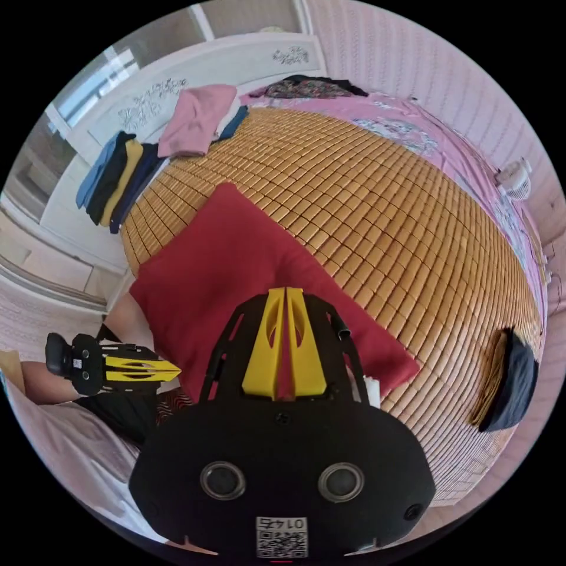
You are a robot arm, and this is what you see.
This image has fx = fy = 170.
can see the bamboo mat: Yes
the point at 328,265 depth value (inches): 11
